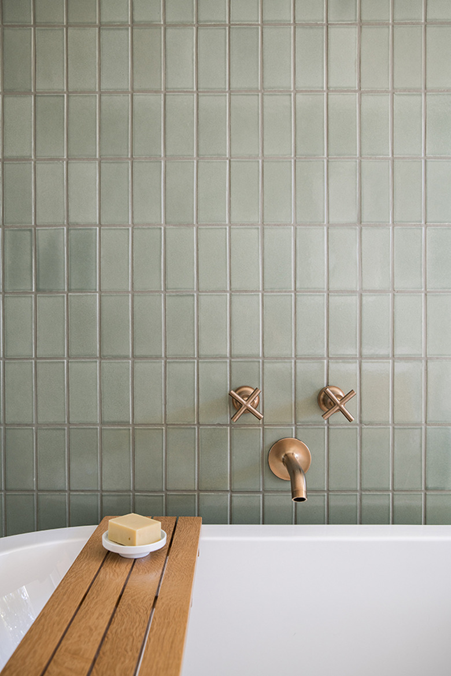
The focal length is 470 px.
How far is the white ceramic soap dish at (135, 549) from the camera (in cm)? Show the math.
Endpoints: (102, 545), (166, 542)
True span ≈ 13.2 cm
Span in pixels = √((166 - 102)² + (545 - 542)²) = 64 px
Depth = focal length × true span / span in pixels = 470 × 13.2 / 64 = 96.9 cm
